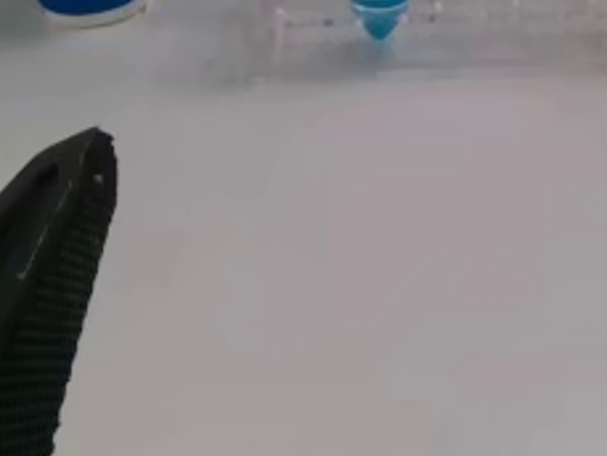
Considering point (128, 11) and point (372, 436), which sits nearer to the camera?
point (372, 436)

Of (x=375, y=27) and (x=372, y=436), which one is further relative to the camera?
(x=375, y=27)

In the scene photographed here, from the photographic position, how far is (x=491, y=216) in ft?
1.092

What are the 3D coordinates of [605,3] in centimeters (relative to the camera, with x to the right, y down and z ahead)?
(14.3, -10.6, 39.1)

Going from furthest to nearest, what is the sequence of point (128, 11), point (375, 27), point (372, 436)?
point (128, 11), point (375, 27), point (372, 436)

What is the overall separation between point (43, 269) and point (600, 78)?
35.2 cm

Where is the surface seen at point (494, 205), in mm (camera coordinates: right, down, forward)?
(77, -9, 338)

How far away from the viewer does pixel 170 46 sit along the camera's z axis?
1.464 feet

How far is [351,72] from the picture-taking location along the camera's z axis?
1.359 ft

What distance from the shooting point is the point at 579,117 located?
1.232 feet

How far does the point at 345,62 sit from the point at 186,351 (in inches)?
7.26

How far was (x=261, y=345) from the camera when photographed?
296 mm

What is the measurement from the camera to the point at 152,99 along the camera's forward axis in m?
0.411

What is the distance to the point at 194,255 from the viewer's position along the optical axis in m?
0.330

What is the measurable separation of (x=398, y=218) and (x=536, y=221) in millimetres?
54

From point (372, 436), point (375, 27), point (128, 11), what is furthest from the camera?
point (128, 11)

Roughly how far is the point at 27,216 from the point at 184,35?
0.368 m

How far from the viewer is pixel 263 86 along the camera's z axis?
0.412 meters

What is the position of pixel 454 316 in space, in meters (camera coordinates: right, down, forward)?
(0.053, 0.031, 0.297)

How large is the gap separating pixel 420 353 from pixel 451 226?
6.4 cm

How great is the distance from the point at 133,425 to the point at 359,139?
162 mm

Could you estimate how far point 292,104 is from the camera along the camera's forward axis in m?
0.399
